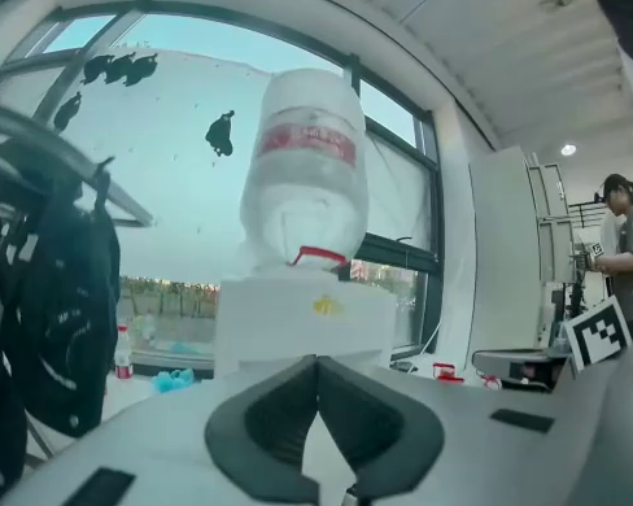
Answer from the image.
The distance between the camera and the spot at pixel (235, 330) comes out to 0.213 m.
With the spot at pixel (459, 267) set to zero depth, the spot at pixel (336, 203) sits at -0.881 m.
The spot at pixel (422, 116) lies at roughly 1.570 m from the camera.
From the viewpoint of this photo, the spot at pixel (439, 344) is 1.235 m away.
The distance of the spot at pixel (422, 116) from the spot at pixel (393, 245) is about 1.494 m.
